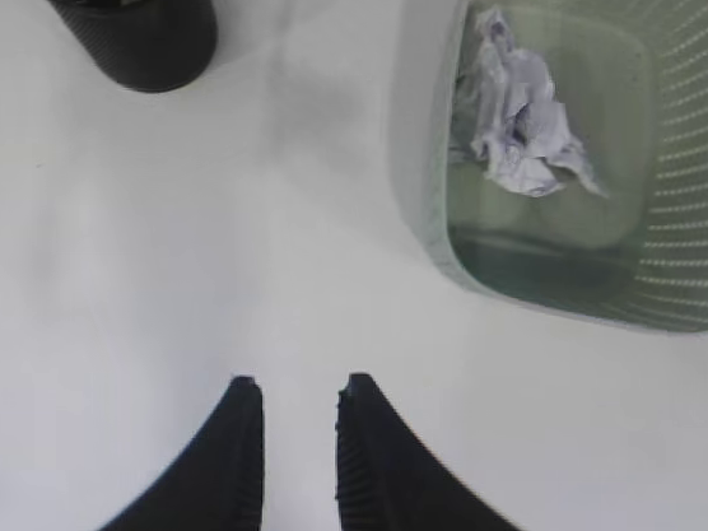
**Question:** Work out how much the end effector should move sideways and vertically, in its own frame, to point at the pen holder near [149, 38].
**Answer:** Left: 6.7 cm, up: 4.7 cm

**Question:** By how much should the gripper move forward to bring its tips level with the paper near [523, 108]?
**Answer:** About 22.2 cm

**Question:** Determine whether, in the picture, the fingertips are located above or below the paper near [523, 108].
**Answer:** Below

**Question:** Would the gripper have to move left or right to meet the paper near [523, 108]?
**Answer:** Right

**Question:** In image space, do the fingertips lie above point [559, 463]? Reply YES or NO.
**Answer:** YES

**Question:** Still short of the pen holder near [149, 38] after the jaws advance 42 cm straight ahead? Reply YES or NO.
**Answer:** NO

